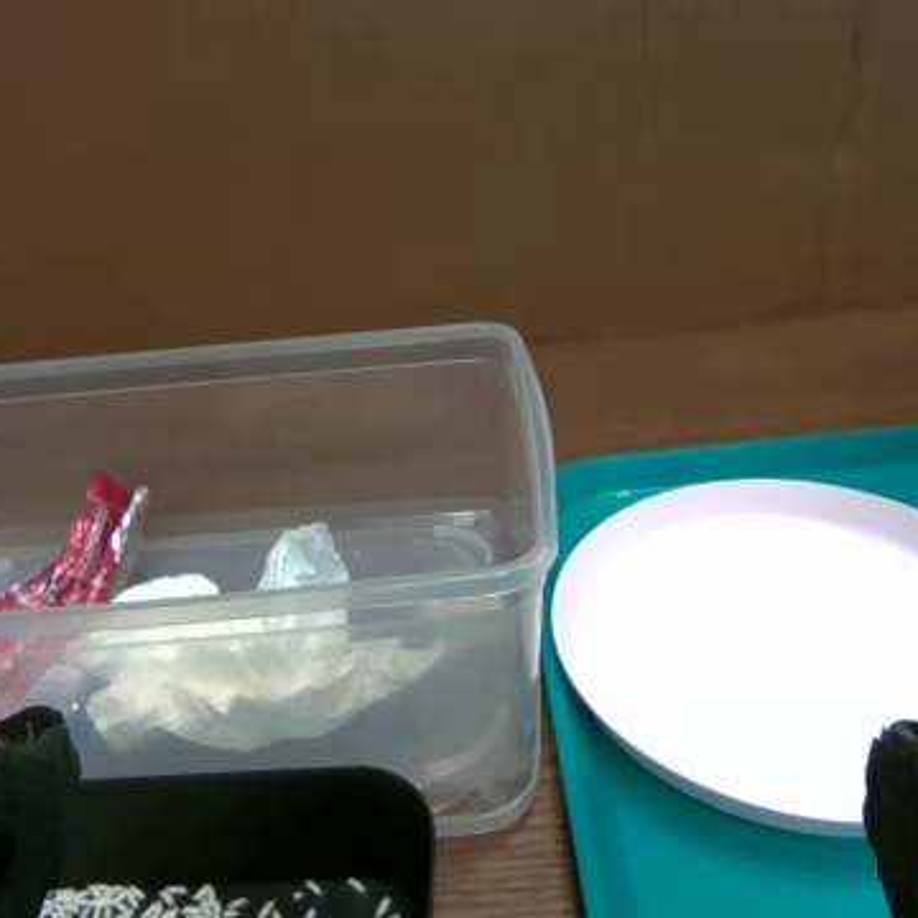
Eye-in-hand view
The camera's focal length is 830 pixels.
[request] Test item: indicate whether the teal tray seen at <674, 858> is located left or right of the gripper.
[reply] right
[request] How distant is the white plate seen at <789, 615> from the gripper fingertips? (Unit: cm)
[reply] 27.9cm
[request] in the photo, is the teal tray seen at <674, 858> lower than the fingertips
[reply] yes
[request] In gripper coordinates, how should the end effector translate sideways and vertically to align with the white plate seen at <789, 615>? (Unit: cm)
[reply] 12.9cm right / 13.5cm down
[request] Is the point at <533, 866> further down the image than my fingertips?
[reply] yes
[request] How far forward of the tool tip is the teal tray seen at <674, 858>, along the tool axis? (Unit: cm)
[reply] 10.8cm
